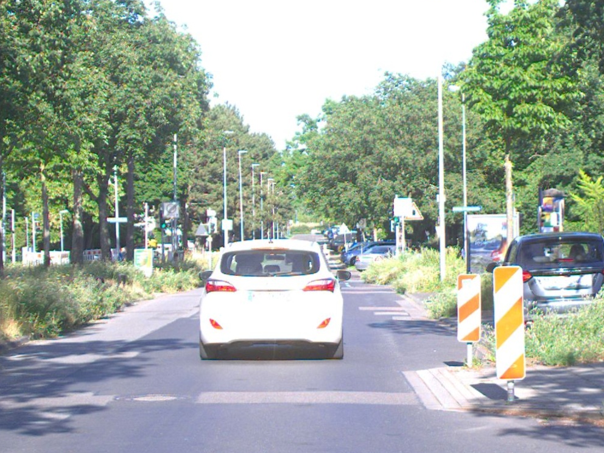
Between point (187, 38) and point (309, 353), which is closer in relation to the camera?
point (309, 353)

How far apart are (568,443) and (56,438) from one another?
3.84 metres

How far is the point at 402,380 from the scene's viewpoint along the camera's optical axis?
70.9ft

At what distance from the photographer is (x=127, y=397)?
64.8ft

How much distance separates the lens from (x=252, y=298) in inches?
980

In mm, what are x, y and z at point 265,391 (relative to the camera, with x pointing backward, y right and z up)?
(-20102, -347, -1580)

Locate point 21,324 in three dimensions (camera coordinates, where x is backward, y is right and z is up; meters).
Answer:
(-32.40, -4.36, -1.52)

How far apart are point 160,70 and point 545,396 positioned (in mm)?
46560

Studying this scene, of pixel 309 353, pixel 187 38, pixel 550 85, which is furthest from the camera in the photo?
pixel 187 38

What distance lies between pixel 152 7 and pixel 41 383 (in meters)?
46.4

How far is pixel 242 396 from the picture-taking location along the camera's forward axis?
19.5 m

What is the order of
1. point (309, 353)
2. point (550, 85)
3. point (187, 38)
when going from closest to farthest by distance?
point (309, 353)
point (550, 85)
point (187, 38)

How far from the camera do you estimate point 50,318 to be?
1353 inches

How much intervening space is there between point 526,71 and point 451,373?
18662 millimetres

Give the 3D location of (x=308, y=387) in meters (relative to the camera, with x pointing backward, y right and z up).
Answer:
(-20.35, 0.07, -1.56)

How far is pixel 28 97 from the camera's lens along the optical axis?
43132 millimetres

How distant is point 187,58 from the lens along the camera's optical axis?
74158 mm

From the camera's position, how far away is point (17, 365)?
83.6ft

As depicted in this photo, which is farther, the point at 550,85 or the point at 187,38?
the point at 187,38

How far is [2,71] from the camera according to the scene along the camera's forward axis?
3965 cm

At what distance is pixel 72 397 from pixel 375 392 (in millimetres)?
2893

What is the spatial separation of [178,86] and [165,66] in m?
0.74
